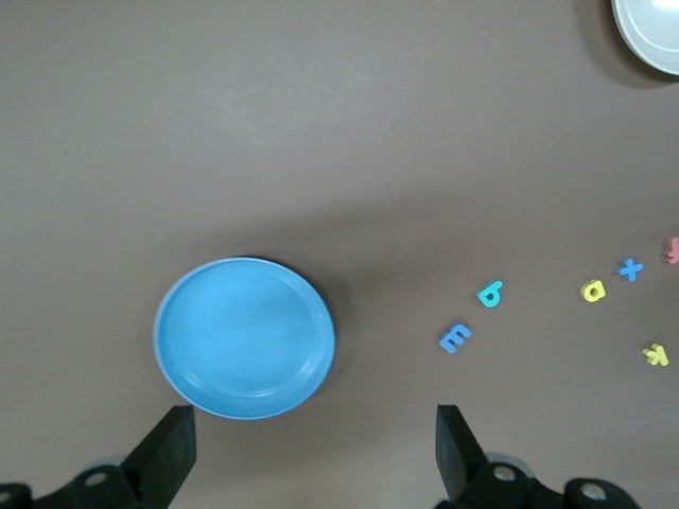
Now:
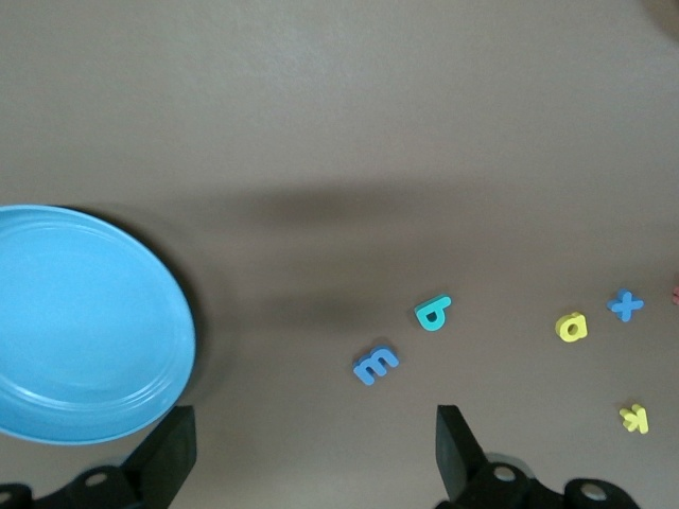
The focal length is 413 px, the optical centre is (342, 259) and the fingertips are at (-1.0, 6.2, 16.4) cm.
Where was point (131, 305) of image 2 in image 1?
[284, 317]
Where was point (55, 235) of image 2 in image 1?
[235, 277]
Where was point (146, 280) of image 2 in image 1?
[294, 297]
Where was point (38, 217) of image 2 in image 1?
[226, 266]
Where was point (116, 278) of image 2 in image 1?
[274, 299]
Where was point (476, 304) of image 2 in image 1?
[520, 283]
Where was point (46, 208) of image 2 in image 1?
[230, 259]
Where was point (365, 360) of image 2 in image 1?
[447, 334]
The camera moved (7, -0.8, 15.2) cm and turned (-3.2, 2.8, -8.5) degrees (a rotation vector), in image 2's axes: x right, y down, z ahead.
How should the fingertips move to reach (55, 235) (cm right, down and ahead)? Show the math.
In image 1: (235, 277)
Lens distortion: small
Without the rotation = (235, 277) rotated by (3.2, -2.8, 8.5) degrees = (213, 236)
Disparity in x = 213 − 55 = 158 px
Pixels from centre = 213 − 342 = -129 px
Depth = (focal length × move right − pixels from centre × move ahead) / disparity = (413 × 7 − (-129) × 15.2) / 158 = (2891 − (-1960.8)) / 158 = 4851.8 / 158 = 30.7 cm
Right of the camera ≈ -21.6 cm
Down from the camera ≈ -1.7 cm
From the fingertips = (right, down, depth) − fingertips = (-21.6, -1.7, 30.7) − (-1.0, 6.2, 16.4) = (-20.6, -7.9, 14.3) cm
Between the fingers? no
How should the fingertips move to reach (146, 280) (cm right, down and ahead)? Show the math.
In image 1: (294, 297)
Lens distortion: small
Without the rotation = (294, 297) rotated by (3.2, -2.8, 8.5) degrees = (270, 265)
Disparity in x = 270 − 146 = 124 px
Pixels from centre = 270 − 342 = -72 px
Depth = (focal length × move right − pixels from centre × move ahead) / disparity = (413 × 7 − (-72) × 15.2) / 124 = (2891 − (-1094.4)) / 124 = 3985.4 / 124 = 32.1 cm
Right of the camera ≈ -15.4 cm
Down from the camera ≈ 1.7 cm
From the fingertips = (right, down, depth) − fingertips = (-15.4, 1.7, 32.1) − (-1.0, 6.2, 16.4) = (-14.4, -4.5, 15.7) cm
Between the fingers? no
